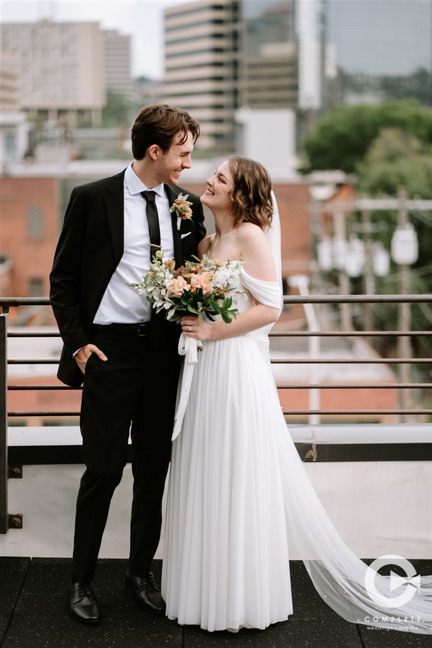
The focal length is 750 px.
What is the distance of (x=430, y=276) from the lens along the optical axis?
40844mm

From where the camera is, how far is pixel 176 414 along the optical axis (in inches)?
120

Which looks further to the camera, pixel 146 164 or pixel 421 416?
pixel 421 416

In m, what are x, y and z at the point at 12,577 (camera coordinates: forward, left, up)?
(3.46, 0.94, -1.17)

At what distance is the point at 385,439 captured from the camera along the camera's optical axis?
3.76m

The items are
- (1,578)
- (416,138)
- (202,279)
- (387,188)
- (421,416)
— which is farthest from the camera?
(416,138)

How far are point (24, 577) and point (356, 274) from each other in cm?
2065

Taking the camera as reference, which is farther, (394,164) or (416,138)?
(416,138)

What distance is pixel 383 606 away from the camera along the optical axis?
319cm

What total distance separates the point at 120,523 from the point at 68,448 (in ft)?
1.49

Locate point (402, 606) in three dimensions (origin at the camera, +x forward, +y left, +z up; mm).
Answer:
(3195, -798, -1209)

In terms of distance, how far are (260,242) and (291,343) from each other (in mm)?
36265

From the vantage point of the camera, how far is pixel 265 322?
296 centimetres

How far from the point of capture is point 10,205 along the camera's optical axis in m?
53.3

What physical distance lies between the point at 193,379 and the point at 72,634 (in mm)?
1130

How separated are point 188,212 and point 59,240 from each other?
53 centimetres

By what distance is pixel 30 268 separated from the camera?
56.8m

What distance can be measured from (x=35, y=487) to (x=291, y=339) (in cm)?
3802

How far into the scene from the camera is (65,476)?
3.67 meters

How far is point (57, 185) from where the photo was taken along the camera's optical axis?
54.0m

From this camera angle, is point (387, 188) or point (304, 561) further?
point (387, 188)

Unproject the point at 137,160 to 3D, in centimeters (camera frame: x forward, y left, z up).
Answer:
(298, 31, 65)

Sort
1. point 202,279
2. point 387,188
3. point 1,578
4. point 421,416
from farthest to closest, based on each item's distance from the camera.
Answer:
point 387,188, point 421,416, point 1,578, point 202,279
